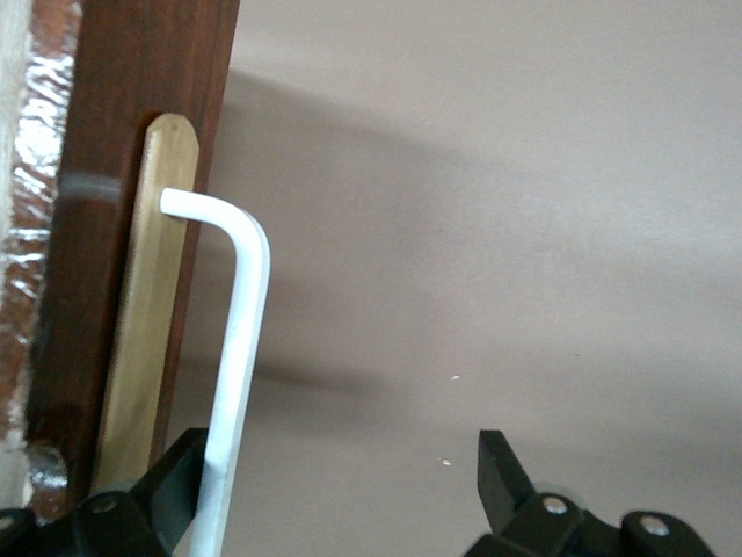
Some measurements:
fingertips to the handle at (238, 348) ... 6 centimetres
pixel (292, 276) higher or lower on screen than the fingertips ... higher
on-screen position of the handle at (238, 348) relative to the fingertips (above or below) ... above
